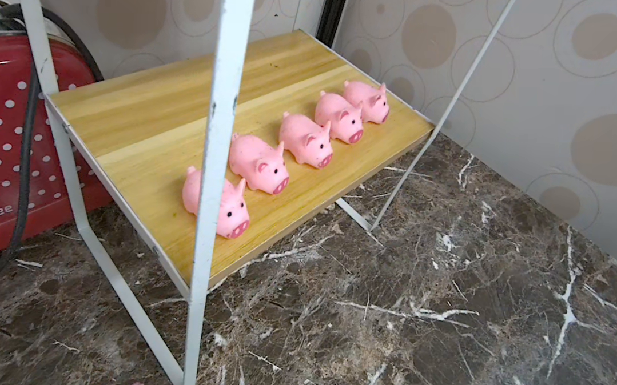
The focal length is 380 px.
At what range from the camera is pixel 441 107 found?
770 millimetres

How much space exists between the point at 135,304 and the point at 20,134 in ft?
0.57

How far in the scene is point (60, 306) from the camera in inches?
13.43

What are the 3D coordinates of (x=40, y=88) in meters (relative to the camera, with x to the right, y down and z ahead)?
(-0.210, -0.076, 0.281)

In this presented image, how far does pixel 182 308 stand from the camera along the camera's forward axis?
37.3 cm

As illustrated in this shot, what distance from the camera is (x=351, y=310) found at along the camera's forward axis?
425 millimetres

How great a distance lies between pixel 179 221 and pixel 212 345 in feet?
0.54

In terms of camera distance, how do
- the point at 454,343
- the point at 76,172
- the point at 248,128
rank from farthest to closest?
the point at 454,343, the point at 76,172, the point at 248,128

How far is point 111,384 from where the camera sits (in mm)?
313

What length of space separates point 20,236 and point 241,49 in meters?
0.28

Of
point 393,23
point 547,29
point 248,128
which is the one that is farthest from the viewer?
point 393,23

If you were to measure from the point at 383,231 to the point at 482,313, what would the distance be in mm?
143

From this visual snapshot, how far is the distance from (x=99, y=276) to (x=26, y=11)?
0.764 feet

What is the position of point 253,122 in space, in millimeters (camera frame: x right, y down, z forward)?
(-49, -56, 327)

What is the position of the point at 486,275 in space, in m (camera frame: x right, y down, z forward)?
(0.223, 0.099, 0.512)

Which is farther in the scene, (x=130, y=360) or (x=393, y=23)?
(x=393, y=23)

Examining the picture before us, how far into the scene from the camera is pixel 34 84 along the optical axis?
0.899 ft

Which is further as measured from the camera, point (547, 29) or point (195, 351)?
point (547, 29)

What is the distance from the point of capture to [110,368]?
0.32 meters

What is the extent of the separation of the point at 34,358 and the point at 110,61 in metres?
0.40

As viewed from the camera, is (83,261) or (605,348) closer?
(83,261)

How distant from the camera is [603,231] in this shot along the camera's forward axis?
0.67 m

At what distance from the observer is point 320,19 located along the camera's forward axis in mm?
838
